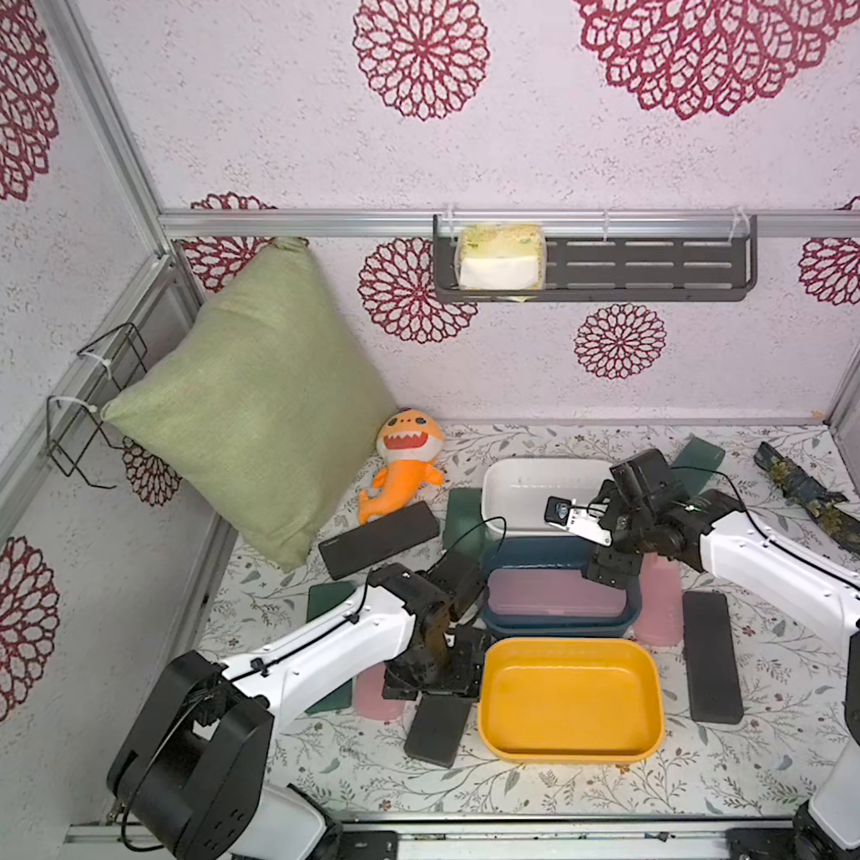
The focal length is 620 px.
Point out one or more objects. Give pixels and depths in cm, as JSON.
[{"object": "white storage box", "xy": [514, 487], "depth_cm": 112.6}, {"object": "yellow storage box", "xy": [601, 697], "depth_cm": 87.8}, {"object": "green pencil case", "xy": [695, 463], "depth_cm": 117.8}, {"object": "green pencil case", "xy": [321, 599], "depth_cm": 98.2}, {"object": "folded dark floral umbrella", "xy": [789, 475], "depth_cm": 110.5}, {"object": "green square pillow", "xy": [260, 393], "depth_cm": 59.3}]
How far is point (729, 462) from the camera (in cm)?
118.3
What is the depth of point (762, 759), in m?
0.839
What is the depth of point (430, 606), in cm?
61.5
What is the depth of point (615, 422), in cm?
126.4
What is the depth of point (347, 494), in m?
1.134
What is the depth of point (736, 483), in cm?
114.9
